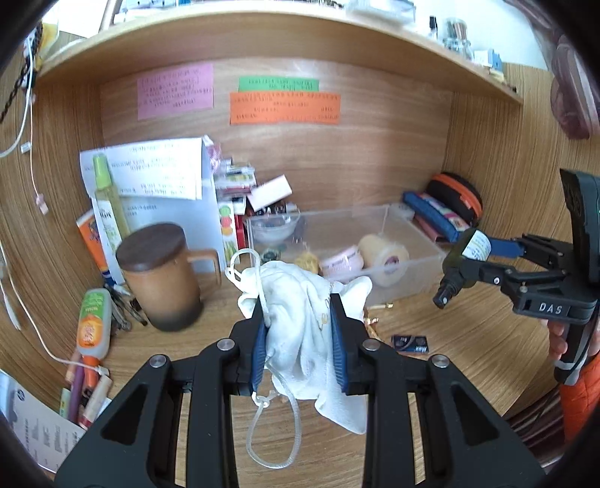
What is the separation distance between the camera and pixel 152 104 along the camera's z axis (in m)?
0.292

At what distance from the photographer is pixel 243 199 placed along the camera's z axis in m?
0.351

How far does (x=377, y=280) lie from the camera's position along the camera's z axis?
0.874 feet

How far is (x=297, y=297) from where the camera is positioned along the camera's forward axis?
12.0cm

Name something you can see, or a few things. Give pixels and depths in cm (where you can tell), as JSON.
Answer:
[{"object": "dark pump bottle", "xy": [453, 256], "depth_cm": 18.0}, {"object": "wooden desk", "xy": [459, 341], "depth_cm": 23.9}, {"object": "pink jar", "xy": [343, 262], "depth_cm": 29.1}, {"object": "cream tape roll", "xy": [382, 257], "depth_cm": 30.1}, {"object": "white drawstring pouch", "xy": [300, 300], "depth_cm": 12.0}, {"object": "clear plastic bin", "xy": [408, 259]}]

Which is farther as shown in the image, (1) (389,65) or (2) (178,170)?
(1) (389,65)

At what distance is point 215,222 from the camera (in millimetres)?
322

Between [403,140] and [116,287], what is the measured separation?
64.9 cm

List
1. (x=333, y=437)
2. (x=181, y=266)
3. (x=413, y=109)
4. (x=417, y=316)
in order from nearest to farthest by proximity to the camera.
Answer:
(x=333, y=437), (x=181, y=266), (x=417, y=316), (x=413, y=109)

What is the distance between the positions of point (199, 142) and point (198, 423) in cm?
24.8

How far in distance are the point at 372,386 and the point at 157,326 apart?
275 millimetres

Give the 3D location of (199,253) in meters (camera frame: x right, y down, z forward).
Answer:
(-0.115, 0.011, 0.247)

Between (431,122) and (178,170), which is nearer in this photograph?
(178,170)

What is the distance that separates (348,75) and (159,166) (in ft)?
1.212

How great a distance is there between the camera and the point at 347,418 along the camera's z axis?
0.094 meters

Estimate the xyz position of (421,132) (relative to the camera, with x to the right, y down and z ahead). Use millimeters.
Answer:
(291, -267, 452)

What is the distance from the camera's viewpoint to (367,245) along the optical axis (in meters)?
0.332

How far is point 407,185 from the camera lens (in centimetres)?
52.5
